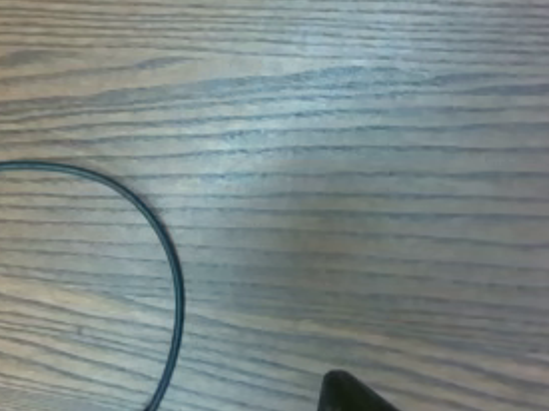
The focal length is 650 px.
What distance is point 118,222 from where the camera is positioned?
12.44 inches

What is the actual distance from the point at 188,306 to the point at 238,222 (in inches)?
1.88

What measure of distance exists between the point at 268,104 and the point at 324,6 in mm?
51

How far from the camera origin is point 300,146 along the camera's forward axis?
310mm

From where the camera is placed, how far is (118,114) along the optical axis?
31.3 cm

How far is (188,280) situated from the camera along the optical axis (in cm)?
31.6

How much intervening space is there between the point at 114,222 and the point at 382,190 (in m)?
0.13

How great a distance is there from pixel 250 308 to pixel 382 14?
148 millimetres

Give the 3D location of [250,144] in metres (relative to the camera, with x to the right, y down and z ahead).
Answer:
(-0.012, -0.029, 0.311)

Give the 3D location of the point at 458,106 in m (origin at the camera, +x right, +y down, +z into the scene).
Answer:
(0.078, -0.044, 0.306)

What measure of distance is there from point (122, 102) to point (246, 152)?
0.07 metres

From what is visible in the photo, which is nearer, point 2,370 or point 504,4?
point 504,4

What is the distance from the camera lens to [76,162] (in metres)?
0.32

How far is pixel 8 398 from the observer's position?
0.33 metres

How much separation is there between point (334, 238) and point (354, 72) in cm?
7.6

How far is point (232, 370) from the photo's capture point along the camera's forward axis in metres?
0.32

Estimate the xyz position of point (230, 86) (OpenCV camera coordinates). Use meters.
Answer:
(-0.022, -0.057, 0.310)

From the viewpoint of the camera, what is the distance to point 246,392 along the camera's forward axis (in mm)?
319

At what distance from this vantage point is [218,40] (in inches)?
12.16
